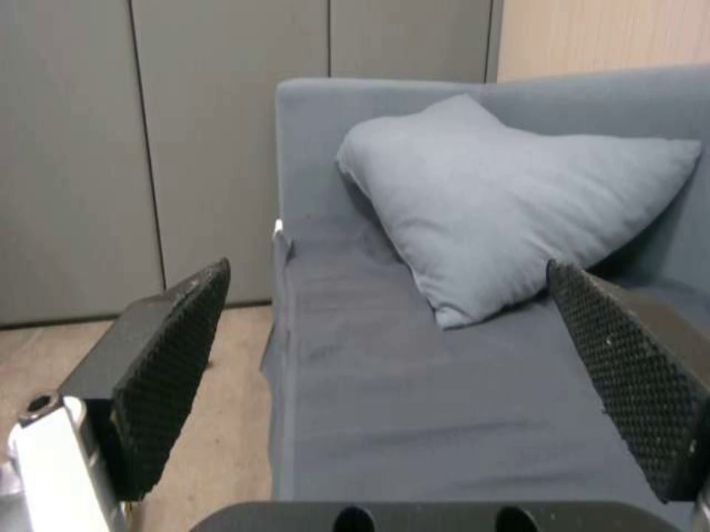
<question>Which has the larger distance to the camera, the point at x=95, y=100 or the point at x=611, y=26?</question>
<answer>point at x=95, y=100</answer>
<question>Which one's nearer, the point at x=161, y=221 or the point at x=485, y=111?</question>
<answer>point at x=485, y=111</answer>
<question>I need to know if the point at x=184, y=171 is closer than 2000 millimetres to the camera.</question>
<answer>yep</answer>
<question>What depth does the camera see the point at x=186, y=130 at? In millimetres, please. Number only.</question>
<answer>1187</answer>
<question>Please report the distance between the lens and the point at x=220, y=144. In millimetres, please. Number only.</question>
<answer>1225</answer>
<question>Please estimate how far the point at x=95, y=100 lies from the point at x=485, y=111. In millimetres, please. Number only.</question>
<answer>1192</answer>
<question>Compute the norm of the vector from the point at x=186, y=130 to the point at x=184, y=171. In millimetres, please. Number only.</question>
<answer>106</answer>
